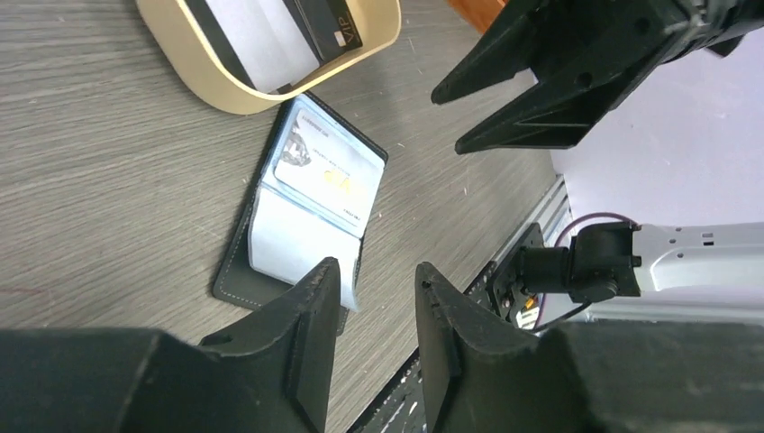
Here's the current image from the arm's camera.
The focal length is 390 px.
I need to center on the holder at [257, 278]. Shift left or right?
Left.

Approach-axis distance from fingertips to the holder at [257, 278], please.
44 mm.

